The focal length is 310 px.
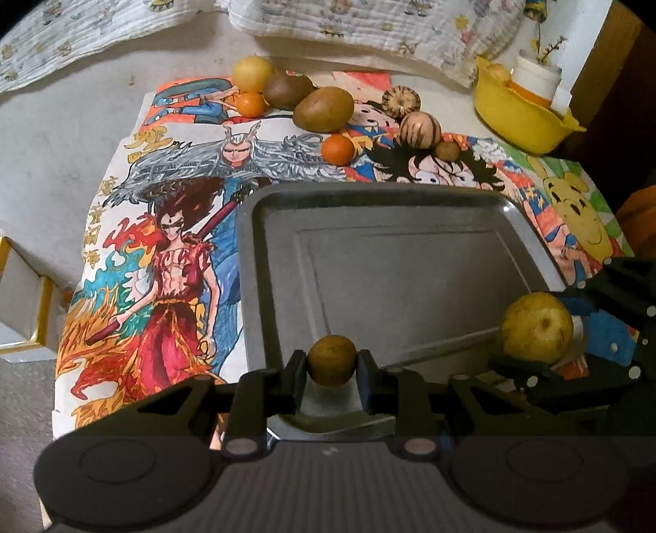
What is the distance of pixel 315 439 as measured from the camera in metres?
0.153

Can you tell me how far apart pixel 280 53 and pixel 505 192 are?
0.366 meters

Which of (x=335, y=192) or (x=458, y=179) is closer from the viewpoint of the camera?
(x=335, y=192)

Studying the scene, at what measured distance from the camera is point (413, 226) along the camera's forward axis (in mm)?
266

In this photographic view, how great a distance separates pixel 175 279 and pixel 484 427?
0.710ft

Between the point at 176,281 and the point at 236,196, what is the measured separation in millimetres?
90

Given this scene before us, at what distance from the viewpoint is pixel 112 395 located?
14.7 centimetres

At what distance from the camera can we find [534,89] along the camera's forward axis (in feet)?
1.042

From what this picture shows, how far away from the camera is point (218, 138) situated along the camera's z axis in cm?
29.3

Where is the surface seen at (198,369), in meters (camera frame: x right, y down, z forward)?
(-0.087, 0.055, 0.180)

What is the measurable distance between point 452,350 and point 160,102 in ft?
1.516

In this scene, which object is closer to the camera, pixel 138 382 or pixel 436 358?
pixel 138 382

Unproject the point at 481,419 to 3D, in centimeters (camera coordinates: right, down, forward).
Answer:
(3.9, 3.5, 6.6)

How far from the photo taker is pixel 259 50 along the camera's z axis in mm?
330

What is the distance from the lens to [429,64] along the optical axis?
387mm

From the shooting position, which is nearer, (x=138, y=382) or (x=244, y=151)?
(x=138, y=382)

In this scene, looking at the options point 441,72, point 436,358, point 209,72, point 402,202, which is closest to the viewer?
point 436,358

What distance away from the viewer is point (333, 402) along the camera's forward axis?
0.178 m

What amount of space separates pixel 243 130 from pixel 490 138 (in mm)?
362

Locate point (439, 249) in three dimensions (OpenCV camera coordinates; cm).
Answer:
(9.7, -3.1, 25.8)

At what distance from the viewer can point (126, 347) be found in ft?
0.578

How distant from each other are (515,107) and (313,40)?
0.308 meters

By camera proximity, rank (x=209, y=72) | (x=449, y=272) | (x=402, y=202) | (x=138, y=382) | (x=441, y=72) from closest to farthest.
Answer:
(x=138, y=382) → (x=449, y=272) → (x=402, y=202) → (x=209, y=72) → (x=441, y=72)
